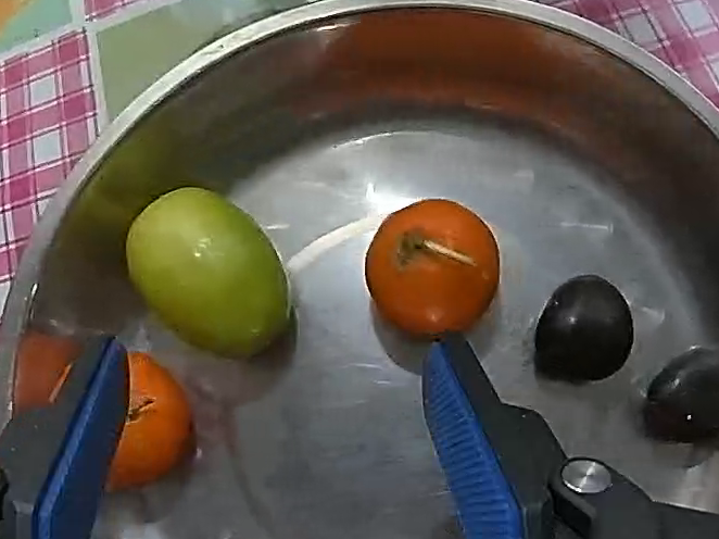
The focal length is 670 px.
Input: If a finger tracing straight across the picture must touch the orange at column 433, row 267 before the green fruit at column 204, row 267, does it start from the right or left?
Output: right
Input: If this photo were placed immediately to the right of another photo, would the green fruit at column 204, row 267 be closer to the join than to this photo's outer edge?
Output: yes
